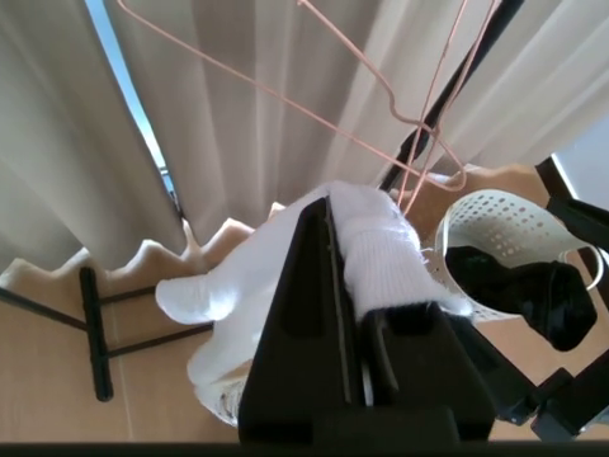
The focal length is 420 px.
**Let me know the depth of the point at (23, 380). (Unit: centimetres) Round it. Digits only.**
119

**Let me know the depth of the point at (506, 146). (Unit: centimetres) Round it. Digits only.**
147

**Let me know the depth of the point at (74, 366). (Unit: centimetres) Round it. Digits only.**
122

